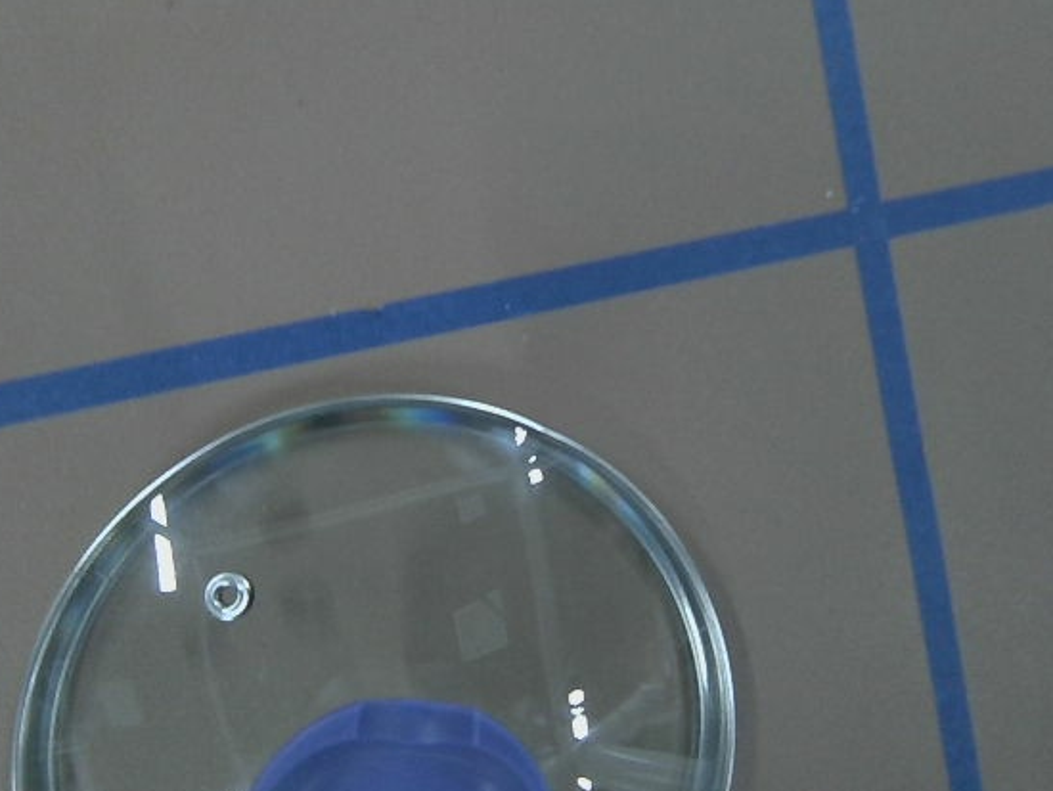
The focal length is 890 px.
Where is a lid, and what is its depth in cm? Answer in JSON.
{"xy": [401, 621], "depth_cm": 22.7}
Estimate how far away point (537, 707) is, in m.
0.234
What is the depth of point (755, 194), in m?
0.237
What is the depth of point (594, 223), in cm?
23.0
